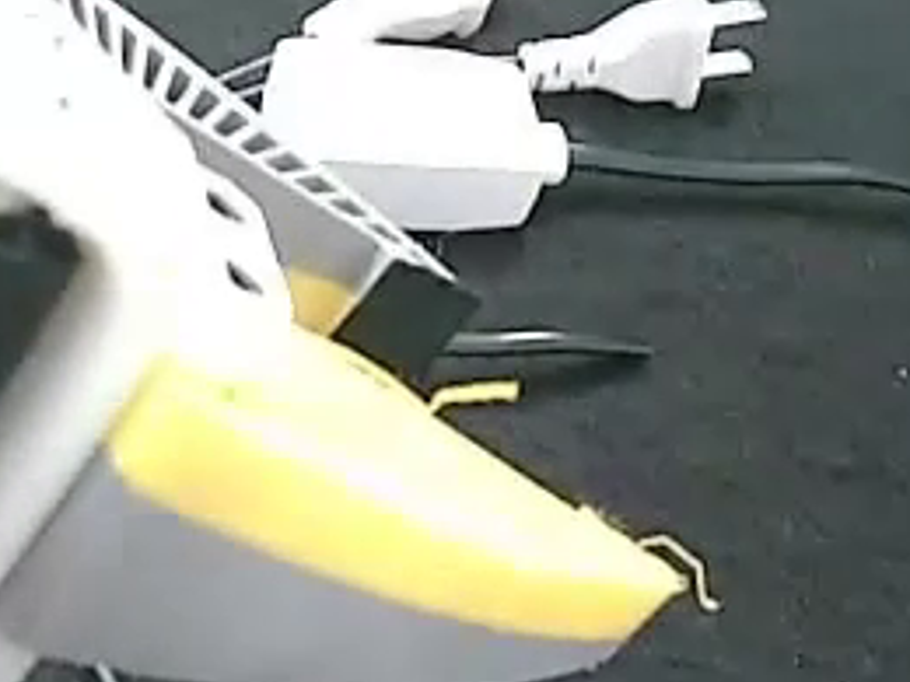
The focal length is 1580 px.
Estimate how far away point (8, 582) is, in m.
0.103
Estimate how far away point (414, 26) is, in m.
0.288
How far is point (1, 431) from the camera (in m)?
0.098
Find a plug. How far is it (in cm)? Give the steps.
Location: (649, 54)
Edge pixels: (631, 8), (669, 102)
Size in pixels = √((669 − 631)² + (102 − 8)²) = 101 px
Actual size ≈ 1.9 cm
Depth = focal length × actual size ÷ size in pixels = 1580 × 1.9 ÷ 101 = 29.7 cm
